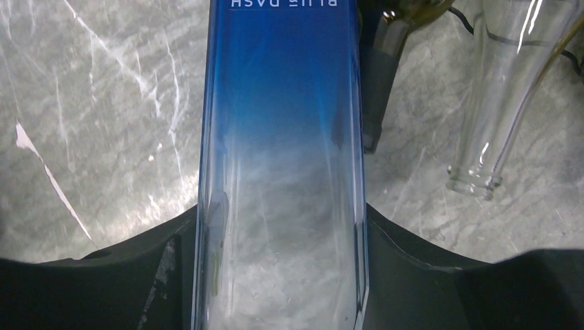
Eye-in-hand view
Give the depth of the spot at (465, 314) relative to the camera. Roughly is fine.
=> About 5 cm.
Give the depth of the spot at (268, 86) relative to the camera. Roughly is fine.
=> About 11 cm.
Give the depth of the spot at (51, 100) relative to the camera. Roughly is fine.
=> About 22 cm.
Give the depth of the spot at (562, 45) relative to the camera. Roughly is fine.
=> About 18 cm.
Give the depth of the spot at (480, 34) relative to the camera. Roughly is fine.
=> About 21 cm.
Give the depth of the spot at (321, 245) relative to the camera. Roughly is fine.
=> About 10 cm.
